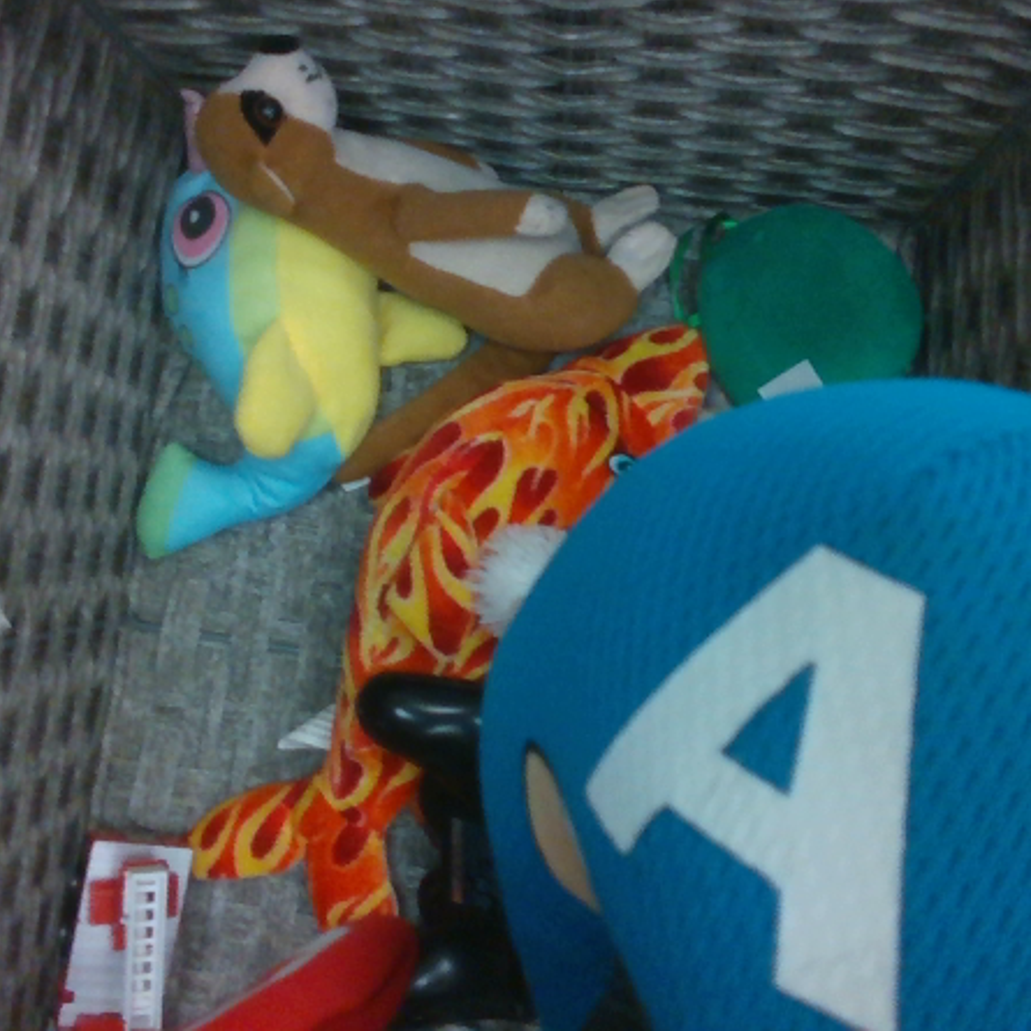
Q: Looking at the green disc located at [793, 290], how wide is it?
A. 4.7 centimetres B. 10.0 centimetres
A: B
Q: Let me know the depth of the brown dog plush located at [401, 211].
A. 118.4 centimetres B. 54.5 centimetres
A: B
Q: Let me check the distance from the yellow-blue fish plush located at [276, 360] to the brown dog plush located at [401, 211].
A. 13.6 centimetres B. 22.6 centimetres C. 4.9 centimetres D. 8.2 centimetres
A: D
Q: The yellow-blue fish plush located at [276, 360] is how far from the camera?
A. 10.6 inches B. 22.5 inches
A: B
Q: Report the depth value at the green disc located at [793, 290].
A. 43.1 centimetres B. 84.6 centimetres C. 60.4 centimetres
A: C
